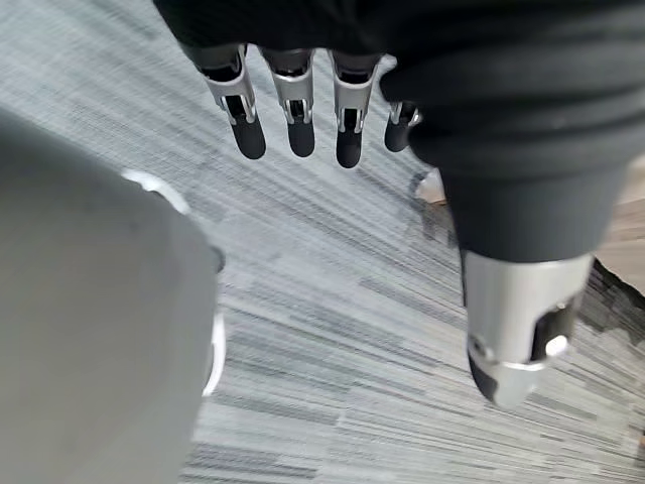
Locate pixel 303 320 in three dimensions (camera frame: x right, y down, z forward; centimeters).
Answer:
(-6.6, 16.7, 74.1)

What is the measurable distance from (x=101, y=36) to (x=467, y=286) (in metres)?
0.756

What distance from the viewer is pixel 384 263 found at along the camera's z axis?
0.829 meters

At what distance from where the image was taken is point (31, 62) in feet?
1.678

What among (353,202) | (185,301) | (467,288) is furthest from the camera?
(353,202)

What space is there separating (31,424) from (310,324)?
0.675m

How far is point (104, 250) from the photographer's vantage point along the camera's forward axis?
0.130 meters

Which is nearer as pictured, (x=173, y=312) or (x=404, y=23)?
(x=404, y=23)

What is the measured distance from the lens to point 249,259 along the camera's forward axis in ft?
2.213

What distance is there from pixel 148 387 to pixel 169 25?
5.27 inches

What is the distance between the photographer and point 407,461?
909 millimetres

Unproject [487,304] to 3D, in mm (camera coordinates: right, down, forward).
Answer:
(38, 13, 74)

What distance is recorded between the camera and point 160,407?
13.6cm

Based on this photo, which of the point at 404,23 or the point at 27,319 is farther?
the point at 27,319

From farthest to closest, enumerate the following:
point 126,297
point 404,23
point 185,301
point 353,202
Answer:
point 353,202
point 185,301
point 126,297
point 404,23

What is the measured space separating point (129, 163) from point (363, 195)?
1.668ft

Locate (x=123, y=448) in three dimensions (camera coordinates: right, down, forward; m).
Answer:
(-0.079, 0.074, 0.115)

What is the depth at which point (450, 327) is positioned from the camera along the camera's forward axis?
0.947m

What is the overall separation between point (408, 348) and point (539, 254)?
891mm

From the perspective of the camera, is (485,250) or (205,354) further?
(205,354)

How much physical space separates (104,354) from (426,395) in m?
0.978

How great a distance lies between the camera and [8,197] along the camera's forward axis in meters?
0.104

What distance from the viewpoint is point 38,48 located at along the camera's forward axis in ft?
1.683
